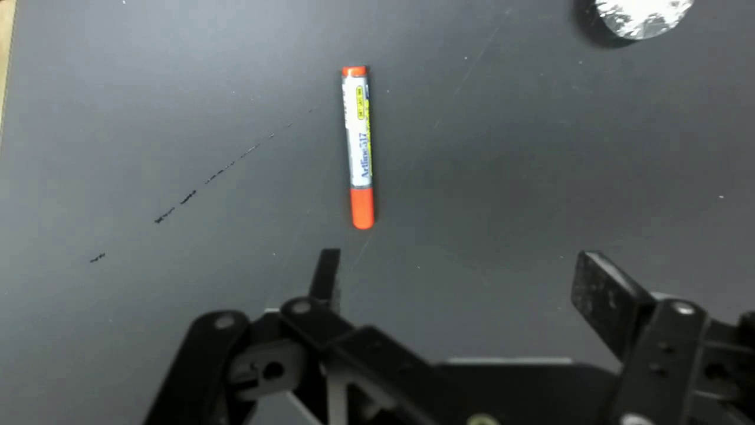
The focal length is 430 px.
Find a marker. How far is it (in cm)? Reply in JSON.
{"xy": [355, 72], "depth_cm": 31.2}
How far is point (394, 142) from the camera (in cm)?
35.0
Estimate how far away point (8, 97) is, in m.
0.33
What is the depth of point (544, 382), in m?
0.09
